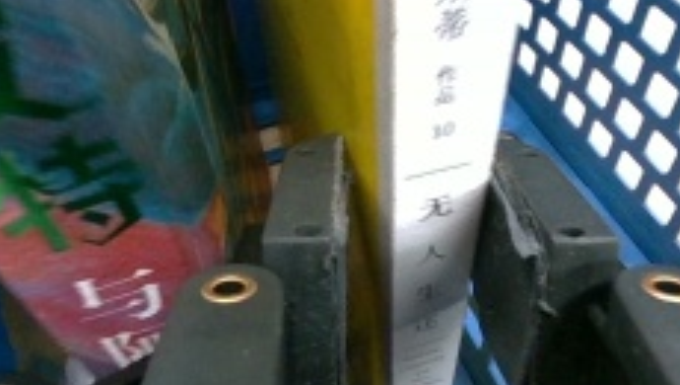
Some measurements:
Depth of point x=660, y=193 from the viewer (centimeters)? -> around 22.2 centimeters
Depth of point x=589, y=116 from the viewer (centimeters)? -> around 24.1 centimeters
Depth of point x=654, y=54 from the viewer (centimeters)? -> around 20.0 centimeters
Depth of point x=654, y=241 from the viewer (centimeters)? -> around 22.5 centimeters
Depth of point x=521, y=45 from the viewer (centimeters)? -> around 27.6 centimeters
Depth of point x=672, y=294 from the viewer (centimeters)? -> around 7.2 centimeters
